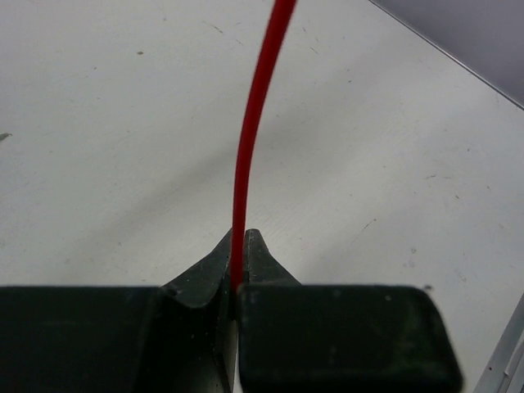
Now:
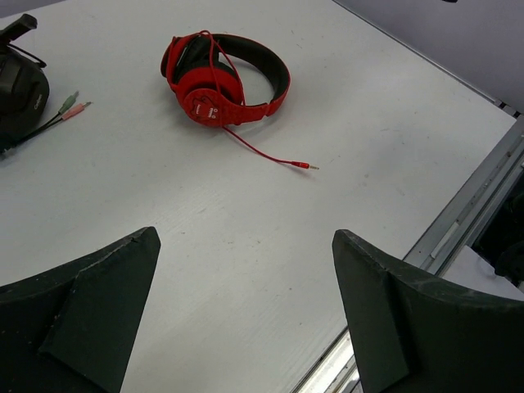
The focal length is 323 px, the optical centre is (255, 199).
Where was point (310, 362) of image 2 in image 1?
out of view
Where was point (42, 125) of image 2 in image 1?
out of view
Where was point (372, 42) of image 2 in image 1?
[406, 49]
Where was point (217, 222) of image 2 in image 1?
hidden
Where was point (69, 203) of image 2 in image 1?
out of view
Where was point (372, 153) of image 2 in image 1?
[419, 214]
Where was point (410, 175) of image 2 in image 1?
[471, 247]
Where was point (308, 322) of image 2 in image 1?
out of view
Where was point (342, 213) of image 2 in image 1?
hidden
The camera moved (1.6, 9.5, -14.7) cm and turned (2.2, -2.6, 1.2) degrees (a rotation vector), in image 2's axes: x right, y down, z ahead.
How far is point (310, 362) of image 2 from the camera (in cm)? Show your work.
In image 1: out of view, so can't triangulate
Depth ≈ 32.7 cm
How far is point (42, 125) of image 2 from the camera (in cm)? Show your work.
In image 1: out of view, so can't triangulate
Depth ≈ 42.6 cm
